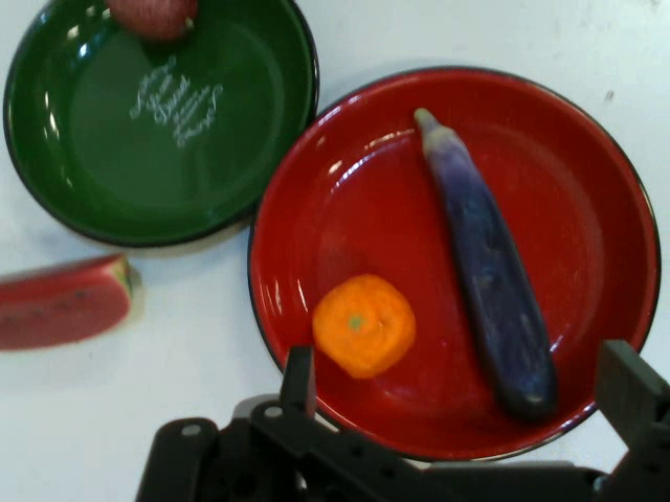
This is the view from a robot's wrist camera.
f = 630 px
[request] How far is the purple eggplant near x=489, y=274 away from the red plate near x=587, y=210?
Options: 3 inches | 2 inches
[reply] 3 inches
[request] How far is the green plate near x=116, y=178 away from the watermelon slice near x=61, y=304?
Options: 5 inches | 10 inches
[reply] 5 inches
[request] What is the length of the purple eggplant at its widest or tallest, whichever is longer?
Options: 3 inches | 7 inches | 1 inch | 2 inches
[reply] 7 inches
